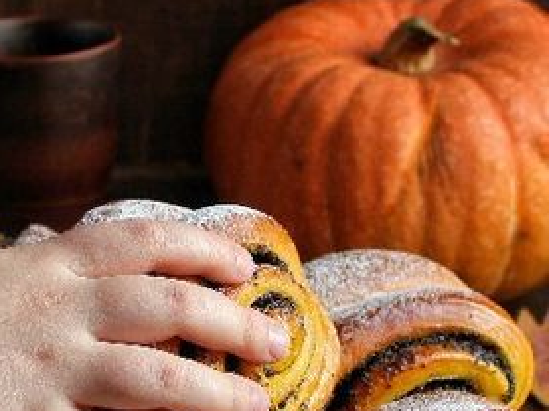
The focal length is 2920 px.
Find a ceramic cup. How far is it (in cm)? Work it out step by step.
Location: (38, 115)
Edges: (34, 16), (44, 224)
Size in pixels = √((44 - 34)² + (224 - 16)²) = 208 px
True size ≈ 6.6 cm
Depth = focal length · true size / size in pixels = 2920 · 6.6 / 208 = 92.7 cm
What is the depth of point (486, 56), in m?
0.931
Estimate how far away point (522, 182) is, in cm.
91.1
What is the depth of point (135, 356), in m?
0.665
